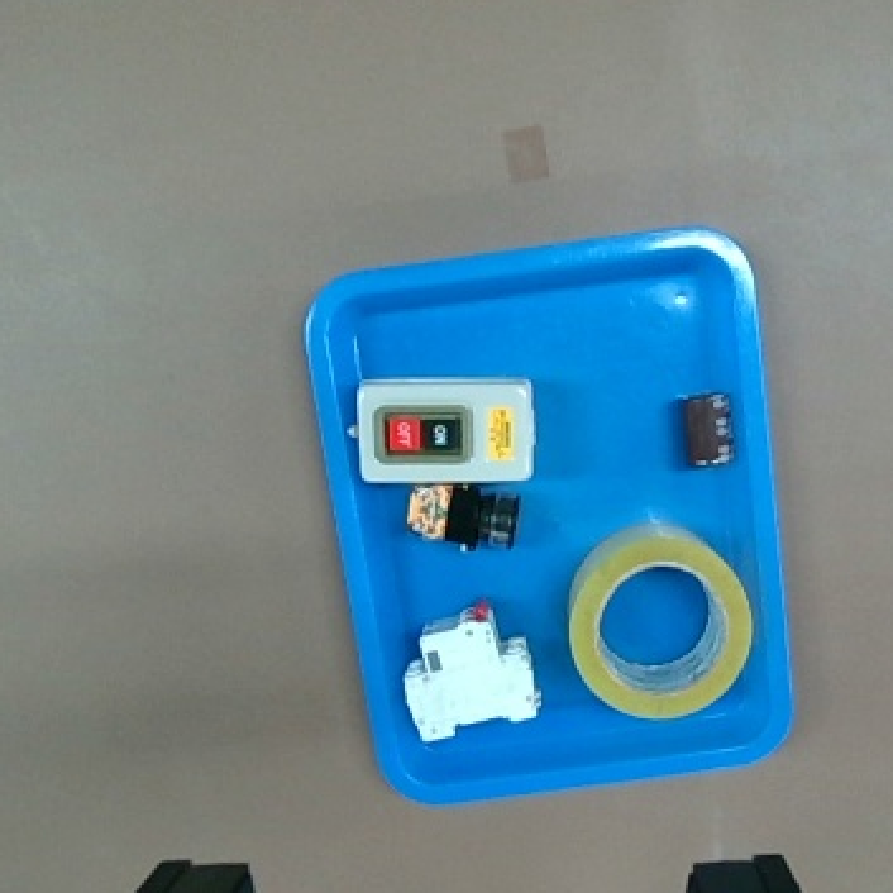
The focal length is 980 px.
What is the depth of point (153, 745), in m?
0.648
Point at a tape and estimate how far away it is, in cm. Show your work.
Location: (669, 689)
Endpoints: (661, 524), (661, 717)
Span in pixels = 717 − 524 = 193 px
True span ≈ 11.8 cm
Depth = focal length × true span ÷ span in pixels = 980 × 11.8 ÷ 193 = 59.9 cm
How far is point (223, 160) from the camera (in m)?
0.577
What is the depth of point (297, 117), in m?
0.573
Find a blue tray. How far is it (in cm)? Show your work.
Location: (618, 327)
Endpoints: (521, 252), (593, 783)
Span in pixels = √((593 − 521)² + (783 − 252)²) = 536 px
True span ≈ 33.0 cm
Depth = focal length × true span ÷ span in pixels = 980 × 33.0 ÷ 536 = 60.3 cm
